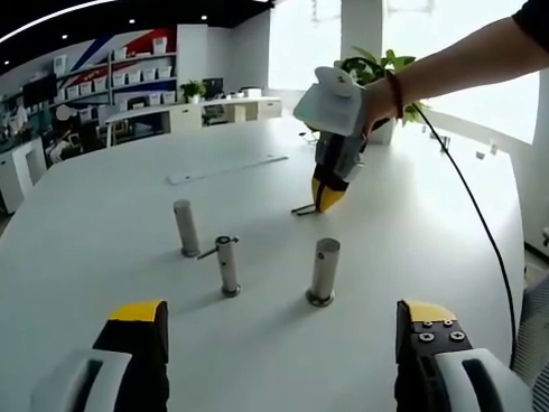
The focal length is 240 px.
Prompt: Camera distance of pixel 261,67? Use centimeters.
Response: Estimated at 421.8 centimeters.

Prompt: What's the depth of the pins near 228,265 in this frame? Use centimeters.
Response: The depth is 19.6 centimeters.

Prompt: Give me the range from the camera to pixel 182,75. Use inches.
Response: 173.6 inches or so.

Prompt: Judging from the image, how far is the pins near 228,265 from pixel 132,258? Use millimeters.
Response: I get 146 millimeters.

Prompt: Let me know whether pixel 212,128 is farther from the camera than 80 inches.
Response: nope

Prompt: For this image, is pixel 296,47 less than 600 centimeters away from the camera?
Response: yep

